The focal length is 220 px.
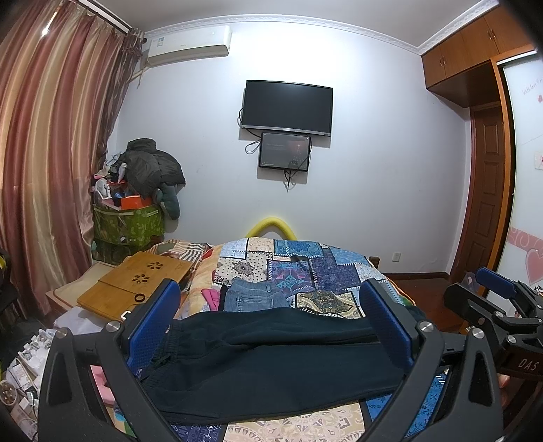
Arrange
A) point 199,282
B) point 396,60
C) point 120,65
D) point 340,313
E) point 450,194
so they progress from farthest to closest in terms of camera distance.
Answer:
1. point 450,194
2. point 396,60
3. point 120,65
4. point 199,282
5. point 340,313

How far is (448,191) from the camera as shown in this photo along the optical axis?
172.2cm

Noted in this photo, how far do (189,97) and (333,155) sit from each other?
4.546 feet

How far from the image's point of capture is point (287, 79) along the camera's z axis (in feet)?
5.101

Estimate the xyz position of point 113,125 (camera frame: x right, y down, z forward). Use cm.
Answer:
(-158.3, -95.7, 157.2)

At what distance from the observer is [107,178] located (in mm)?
1499

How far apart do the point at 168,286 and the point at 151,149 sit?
1.955 m

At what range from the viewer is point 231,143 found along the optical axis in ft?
5.617

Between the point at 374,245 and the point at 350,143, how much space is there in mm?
969

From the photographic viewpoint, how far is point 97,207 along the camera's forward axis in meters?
1.381

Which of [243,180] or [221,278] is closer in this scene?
[221,278]

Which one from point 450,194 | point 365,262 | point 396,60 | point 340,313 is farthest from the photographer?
point 450,194

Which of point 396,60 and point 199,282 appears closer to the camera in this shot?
point 199,282

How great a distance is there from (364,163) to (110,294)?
6.423 ft

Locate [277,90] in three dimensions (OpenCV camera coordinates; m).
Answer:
(0.048, -1.063, 1.522)

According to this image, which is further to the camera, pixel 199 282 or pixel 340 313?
pixel 199 282

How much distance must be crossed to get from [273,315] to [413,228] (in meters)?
1.937

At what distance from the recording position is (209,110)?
1.643 meters

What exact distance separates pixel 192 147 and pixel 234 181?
49.3cm

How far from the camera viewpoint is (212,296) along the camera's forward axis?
69.7 cm

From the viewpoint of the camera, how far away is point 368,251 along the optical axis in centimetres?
190.3

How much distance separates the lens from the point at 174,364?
0.354m

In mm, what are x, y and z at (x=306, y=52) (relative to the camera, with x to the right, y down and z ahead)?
(316, -1508, 1478)
